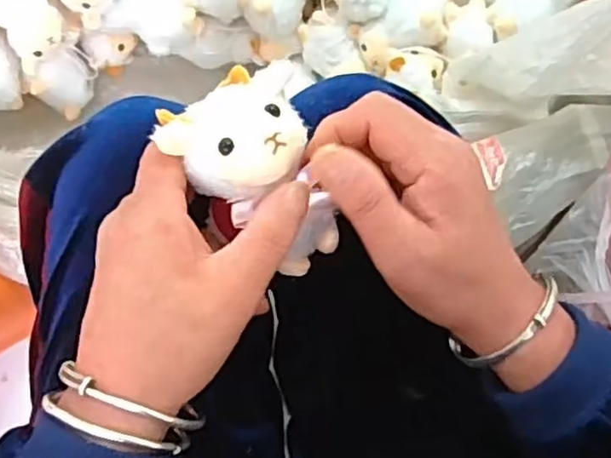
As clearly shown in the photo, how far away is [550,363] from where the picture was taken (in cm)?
32.0

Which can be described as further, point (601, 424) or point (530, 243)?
point (530, 243)

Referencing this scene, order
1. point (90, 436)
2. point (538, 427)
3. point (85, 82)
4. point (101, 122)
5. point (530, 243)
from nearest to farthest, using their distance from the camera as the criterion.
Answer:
point (90, 436) < point (538, 427) < point (101, 122) < point (530, 243) < point (85, 82)

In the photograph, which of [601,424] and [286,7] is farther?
[286,7]

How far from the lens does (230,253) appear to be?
294mm

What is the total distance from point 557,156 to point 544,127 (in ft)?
0.10

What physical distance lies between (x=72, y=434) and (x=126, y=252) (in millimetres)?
78

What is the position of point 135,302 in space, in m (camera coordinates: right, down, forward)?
(-0.073, 0.031, 0.288)

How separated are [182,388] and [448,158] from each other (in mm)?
154

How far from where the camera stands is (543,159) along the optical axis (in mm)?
621

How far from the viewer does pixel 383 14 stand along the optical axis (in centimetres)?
71.9

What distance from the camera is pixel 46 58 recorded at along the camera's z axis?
69.6 cm

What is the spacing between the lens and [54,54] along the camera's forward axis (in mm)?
703

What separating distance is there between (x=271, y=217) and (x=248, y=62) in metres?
0.53

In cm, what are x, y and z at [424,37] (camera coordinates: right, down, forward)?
(12.7, -20.4, 71.6)

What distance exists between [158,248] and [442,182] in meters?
0.13

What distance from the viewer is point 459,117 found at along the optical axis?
65.3 cm

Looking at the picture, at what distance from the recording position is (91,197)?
0.36 metres

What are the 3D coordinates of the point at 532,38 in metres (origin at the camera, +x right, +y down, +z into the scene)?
(0.191, -0.161, 0.566)

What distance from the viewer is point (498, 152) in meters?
0.62

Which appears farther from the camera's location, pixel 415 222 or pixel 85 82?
pixel 85 82

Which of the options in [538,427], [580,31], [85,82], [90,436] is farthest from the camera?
[85,82]

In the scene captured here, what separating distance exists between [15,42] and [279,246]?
0.51 meters
